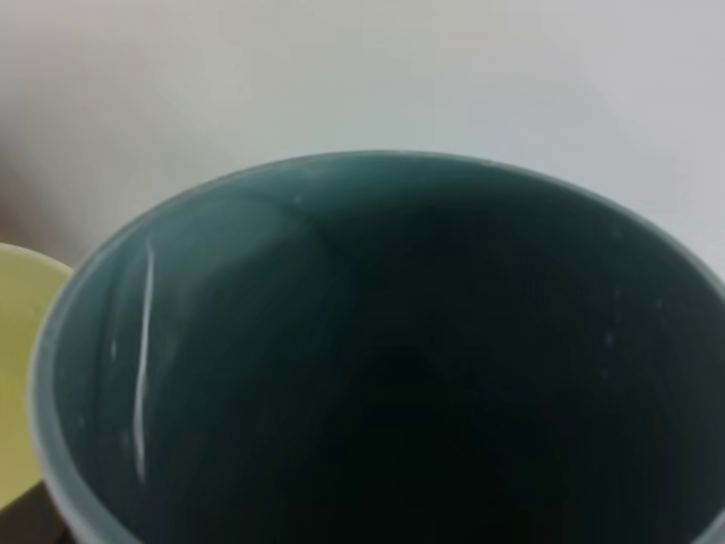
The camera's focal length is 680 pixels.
Say the depth of the spot at pixel 203,28. (Unit: cm) Round it. Leave out the unit. Answer: 31
Please report how much more distance separates the camera from the spot at pixel 218,115 than from the spot at pixel 515,62. (Unit: cm) Round it. Leave out the unit. Answer: 5
How far off is the spot at pixel 203,28 from the spot at pixel 515,62? (Unit: cm) Round it. Leave out the unit. Answer: 14
How far off is the spot at pixel 573,51 from whoever took this picture? (Unit: cm) Round it. Leave out the unit. Answer: 27
What's the z-distance of the spot at pixel 424,74 from the camera? (Unit: cm) Round it. Leave out the unit. Answer: 30
What is the depth value of the spot at pixel 458,92? (Unit: cm) Round it. Leave out the unit. Answer: 30
Along the viewing direction, how far away is the spot at pixel 194,84? (Unit: cm) Round it. Leave out the unit. Answer: 33
